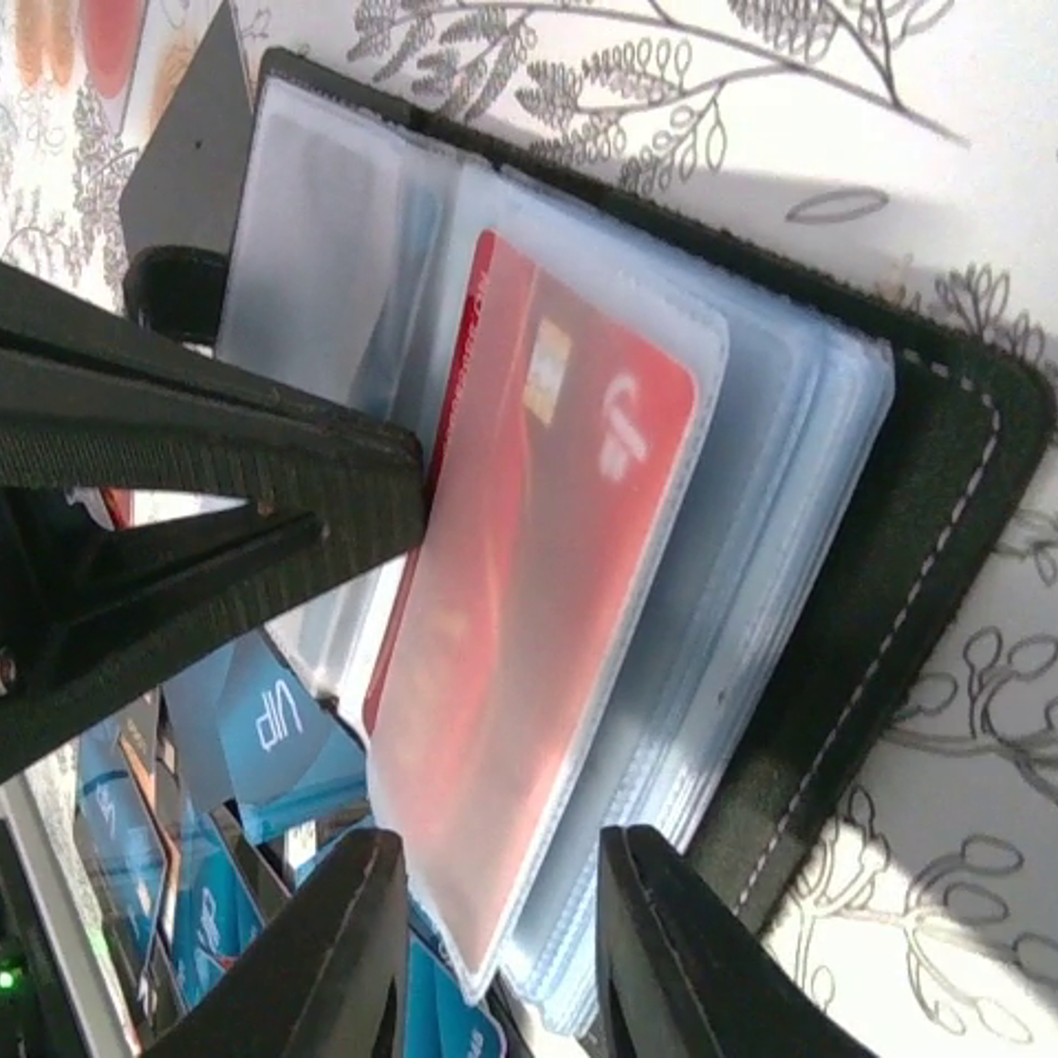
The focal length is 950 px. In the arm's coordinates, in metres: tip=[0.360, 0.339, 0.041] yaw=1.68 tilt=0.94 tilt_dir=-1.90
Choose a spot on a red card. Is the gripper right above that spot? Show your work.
Red card: pixel (571, 397)
Where the gripper would land: (655, 824)
Offset right in the picture ≈ -0.009 m
Offset up in the picture ≈ 0.048 m
Picture right, in the arm's axes = (cos(yaw), sin(yaw)) = (cos(1.68), sin(1.68)) = (-0.109, 0.994)
Picture up, in the arm's axes = (-sin(yaw), cos(yaw)) = (-0.994, -0.109)
Move = offset right × picture right + offset up × picture up = -0.009 × (-0.109, 0.994) + 0.048 × (-0.994, -0.109) = (-0.047, -0.014) m
Goal = tip + move = (0.360, 0.339) + (-0.047, -0.014) = (0.313, 0.325) m
Length of the move = √((-0.047)² + (-0.014)²) = 0.049 m
Lined up (within 0.02 m)? 0.049 ≥ 0.02, so no
